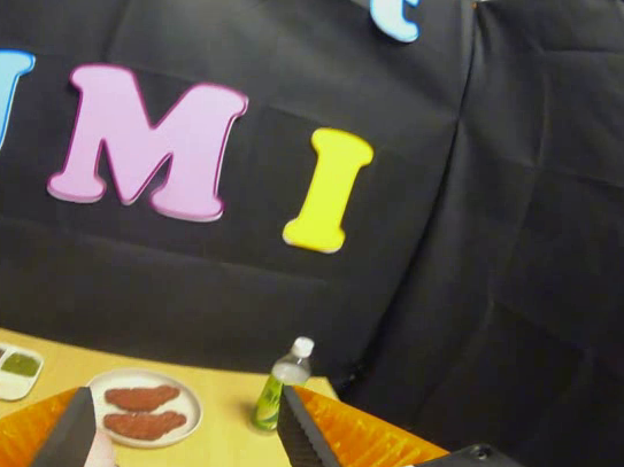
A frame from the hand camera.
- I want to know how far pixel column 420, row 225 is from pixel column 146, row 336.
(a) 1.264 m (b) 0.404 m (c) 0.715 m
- (c) 0.715 m
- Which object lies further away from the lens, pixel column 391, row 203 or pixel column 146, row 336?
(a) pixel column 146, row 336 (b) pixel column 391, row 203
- (b) pixel column 391, row 203
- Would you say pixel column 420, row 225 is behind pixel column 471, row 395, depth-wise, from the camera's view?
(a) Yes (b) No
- (a) Yes
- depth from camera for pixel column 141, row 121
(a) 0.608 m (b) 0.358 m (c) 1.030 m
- (a) 0.608 m
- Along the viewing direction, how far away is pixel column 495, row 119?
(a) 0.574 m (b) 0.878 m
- (b) 0.878 m
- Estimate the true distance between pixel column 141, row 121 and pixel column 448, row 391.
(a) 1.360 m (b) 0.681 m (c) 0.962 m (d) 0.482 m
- (c) 0.962 m
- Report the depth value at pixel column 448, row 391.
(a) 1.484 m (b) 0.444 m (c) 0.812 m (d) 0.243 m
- (c) 0.812 m
